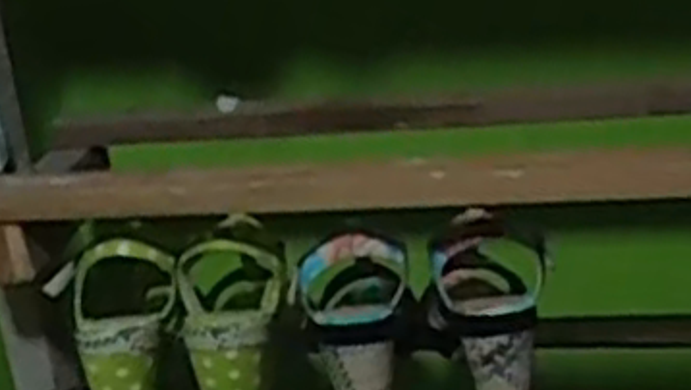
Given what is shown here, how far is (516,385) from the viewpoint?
0.846 meters

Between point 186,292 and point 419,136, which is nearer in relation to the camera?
point 186,292

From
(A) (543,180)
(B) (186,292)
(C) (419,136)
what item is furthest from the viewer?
(C) (419,136)

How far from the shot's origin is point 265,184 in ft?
2.680

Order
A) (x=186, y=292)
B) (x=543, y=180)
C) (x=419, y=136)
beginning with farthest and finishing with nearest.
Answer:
(x=419, y=136)
(x=186, y=292)
(x=543, y=180)

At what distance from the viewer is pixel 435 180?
794mm

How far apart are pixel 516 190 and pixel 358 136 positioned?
0.202m

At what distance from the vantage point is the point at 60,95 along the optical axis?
3.767 ft

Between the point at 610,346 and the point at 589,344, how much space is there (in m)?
0.019

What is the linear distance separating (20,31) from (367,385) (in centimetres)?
50.4

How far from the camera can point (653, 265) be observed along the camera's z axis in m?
1.153

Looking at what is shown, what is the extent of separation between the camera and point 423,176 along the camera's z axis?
0.796 metres

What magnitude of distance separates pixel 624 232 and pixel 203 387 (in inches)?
16.81

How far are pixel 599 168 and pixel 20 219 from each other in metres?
0.412

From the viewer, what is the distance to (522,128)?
37.00 inches

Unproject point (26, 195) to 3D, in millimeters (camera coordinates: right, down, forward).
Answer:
(-229, 1, 847)

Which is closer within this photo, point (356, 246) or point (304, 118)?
point (356, 246)

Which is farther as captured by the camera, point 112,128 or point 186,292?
point 112,128

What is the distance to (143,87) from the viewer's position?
106.9cm

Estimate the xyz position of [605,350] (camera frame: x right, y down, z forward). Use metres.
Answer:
(0.221, 0.133, 1.013)

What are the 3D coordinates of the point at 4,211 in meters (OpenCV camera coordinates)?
(-0.248, 0.012, 0.859)

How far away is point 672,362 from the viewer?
1009 mm

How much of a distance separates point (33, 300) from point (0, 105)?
0.158m
